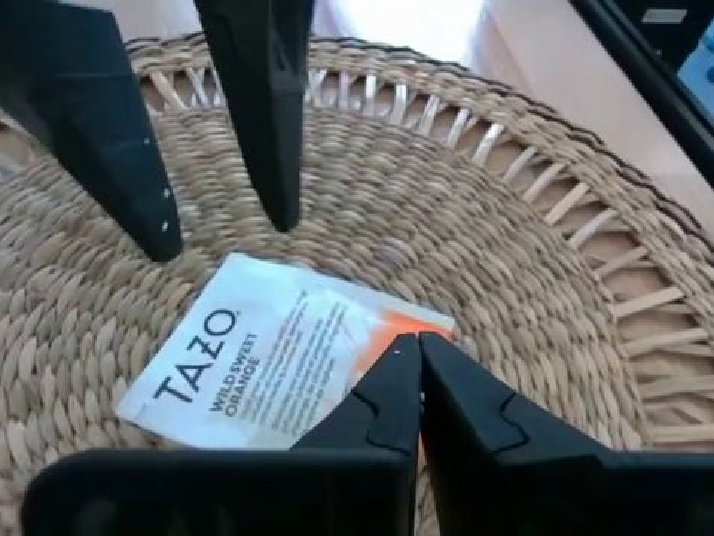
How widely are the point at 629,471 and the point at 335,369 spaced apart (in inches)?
4.63

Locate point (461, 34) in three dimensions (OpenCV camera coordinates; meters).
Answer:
(0.062, -0.136, 0.279)

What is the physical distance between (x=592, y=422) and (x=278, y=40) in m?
0.14

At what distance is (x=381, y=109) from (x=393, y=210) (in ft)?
0.21

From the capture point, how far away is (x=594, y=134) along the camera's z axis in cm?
22.5

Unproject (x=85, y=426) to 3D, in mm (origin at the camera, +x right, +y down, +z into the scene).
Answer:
(-75, 44, 134)

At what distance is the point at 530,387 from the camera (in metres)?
0.15

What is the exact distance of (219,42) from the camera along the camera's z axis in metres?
0.11

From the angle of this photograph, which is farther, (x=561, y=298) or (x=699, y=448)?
(x=561, y=298)

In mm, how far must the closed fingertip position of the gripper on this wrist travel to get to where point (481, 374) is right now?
29

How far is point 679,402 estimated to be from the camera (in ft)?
0.49

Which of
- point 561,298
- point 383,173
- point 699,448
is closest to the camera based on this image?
point 699,448

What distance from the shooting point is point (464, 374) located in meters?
0.08

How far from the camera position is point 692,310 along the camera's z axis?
171 millimetres

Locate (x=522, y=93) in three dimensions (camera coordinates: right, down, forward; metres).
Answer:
(0.084, -0.088, 0.241)

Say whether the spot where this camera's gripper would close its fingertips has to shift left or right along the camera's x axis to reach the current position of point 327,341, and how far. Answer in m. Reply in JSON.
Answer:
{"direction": "left", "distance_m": 0.023}

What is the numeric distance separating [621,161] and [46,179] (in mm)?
238

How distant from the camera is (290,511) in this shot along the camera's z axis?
0.115ft

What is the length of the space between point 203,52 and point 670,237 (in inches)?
9.03

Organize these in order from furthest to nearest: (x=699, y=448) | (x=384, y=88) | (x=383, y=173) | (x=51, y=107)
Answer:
(x=384, y=88), (x=383, y=173), (x=699, y=448), (x=51, y=107)

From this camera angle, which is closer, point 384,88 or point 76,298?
point 76,298

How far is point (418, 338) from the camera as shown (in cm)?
10.1

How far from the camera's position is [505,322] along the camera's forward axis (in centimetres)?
16.1

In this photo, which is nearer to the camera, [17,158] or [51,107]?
[51,107]

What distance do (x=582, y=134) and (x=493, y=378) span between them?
0.19 meters

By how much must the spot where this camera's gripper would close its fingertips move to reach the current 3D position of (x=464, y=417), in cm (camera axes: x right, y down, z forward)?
(0.1, 0.1, -4.1)

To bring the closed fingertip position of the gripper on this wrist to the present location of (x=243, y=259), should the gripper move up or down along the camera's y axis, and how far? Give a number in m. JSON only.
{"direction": "up", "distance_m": 0.023}
